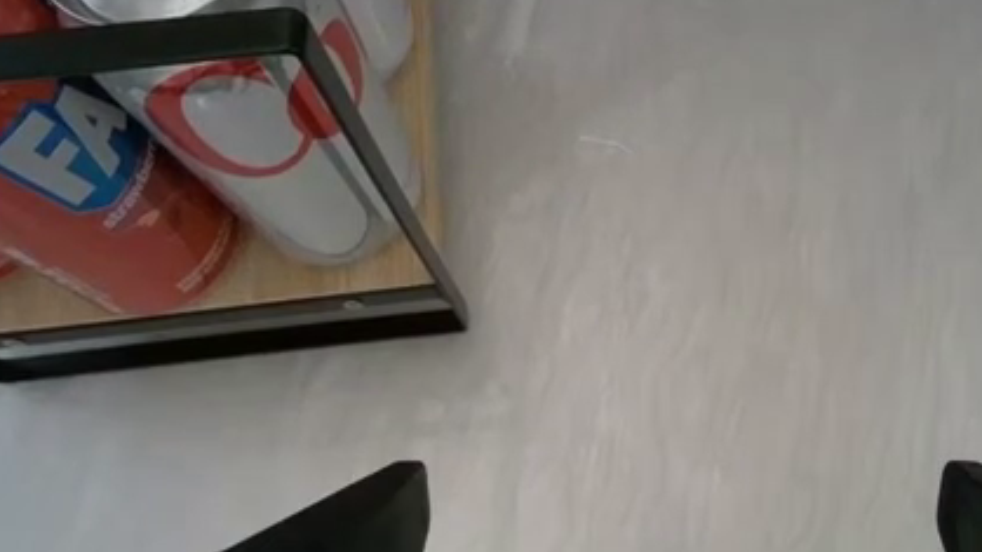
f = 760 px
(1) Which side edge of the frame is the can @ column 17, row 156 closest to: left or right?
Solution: left
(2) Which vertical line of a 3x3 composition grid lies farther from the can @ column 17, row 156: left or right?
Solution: right
